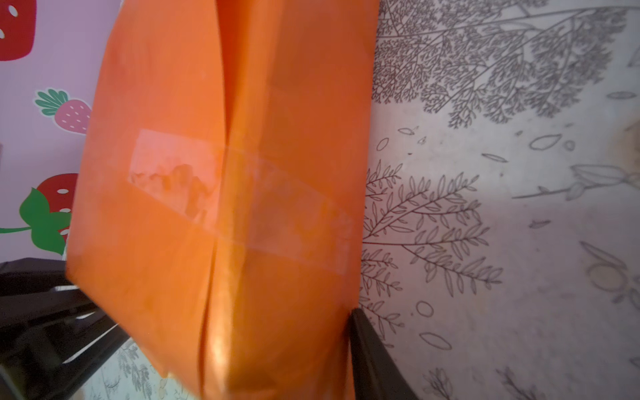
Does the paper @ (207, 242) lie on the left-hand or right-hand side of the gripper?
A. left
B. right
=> A.
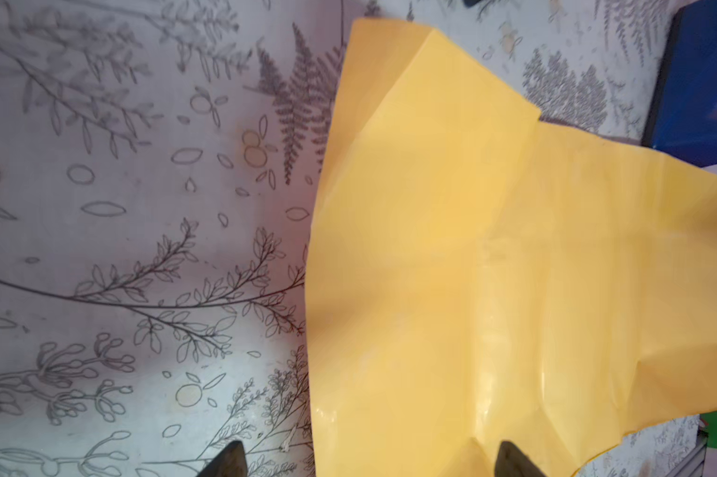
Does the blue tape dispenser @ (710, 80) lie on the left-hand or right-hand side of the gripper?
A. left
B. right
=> B.
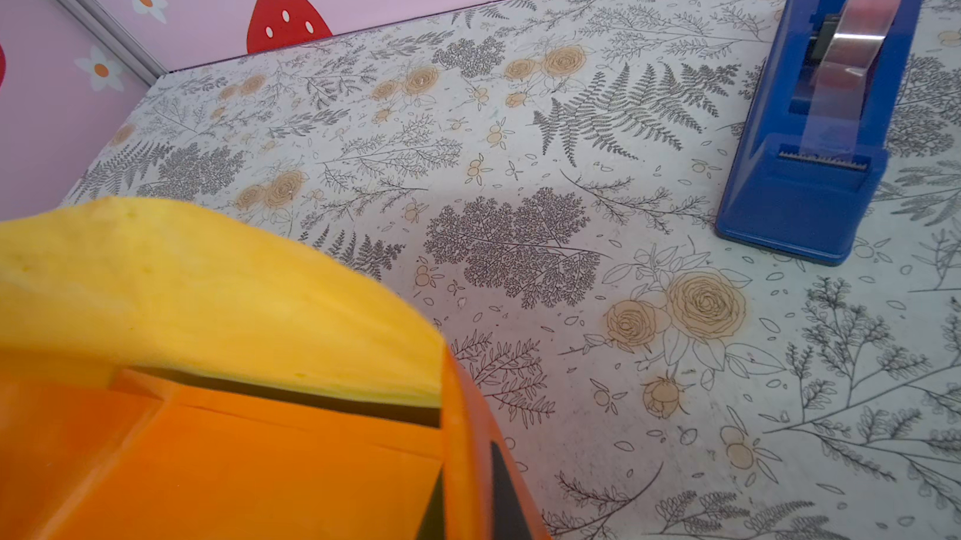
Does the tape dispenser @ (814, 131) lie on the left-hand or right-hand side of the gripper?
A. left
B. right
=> B.
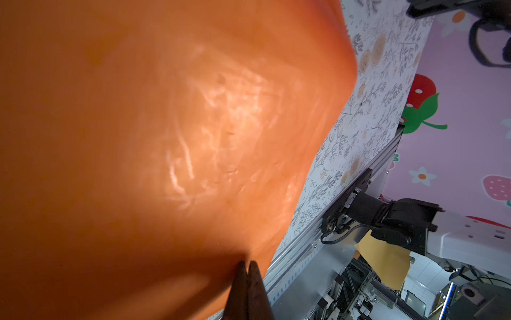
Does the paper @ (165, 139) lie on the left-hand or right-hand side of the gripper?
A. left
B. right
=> A.
